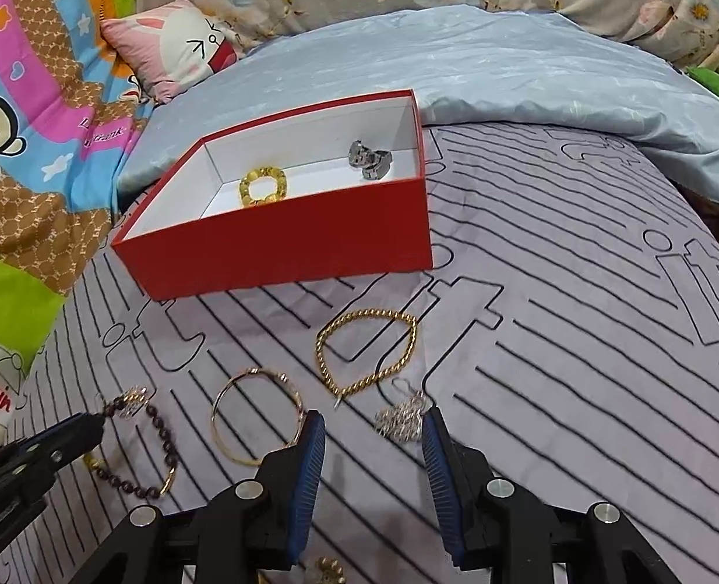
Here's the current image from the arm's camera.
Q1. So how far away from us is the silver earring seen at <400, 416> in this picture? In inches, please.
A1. That's 6.6 in.

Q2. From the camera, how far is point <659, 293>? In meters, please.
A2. Looks like 0.173 m.

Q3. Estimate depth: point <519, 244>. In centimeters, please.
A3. Looks like 22.5 cm.

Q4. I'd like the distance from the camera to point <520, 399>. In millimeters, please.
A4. It's 158 mm away.

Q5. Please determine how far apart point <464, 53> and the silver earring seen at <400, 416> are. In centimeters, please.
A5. Roughly 60.9 cm in a straight line.

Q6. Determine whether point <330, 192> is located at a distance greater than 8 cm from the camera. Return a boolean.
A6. true

